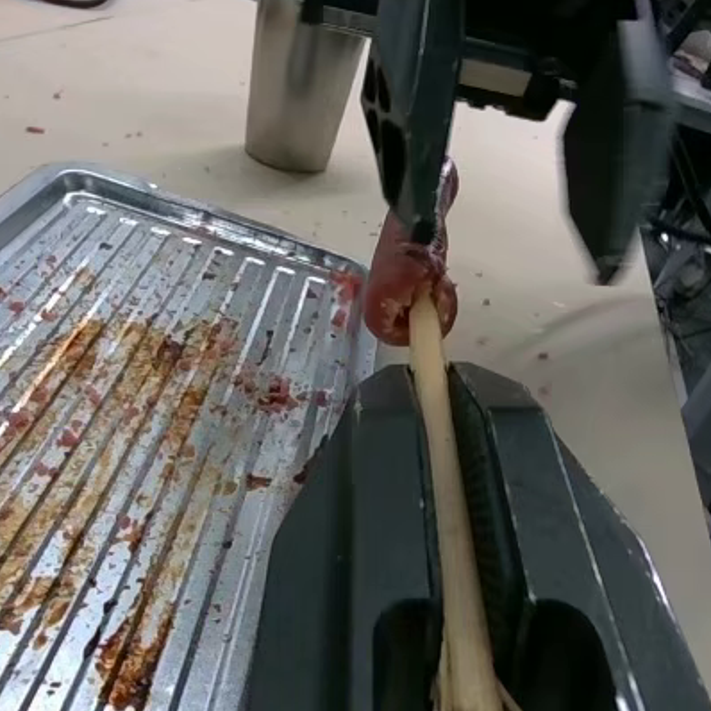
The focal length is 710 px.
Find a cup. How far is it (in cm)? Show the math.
Position in the image: (306, 70)
Edges: (251, 70), (352, 80)
Size in the image = √((352 − 251)² + (80 − 70)²) = 101 px
Physical size ≈ 5.4 cm
Depth = focal length × physical size / size in the image = 710 × 5.4 / 101 = 38.0 cm
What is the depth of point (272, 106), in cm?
37.3
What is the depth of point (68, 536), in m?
0.159
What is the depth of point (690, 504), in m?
0.230
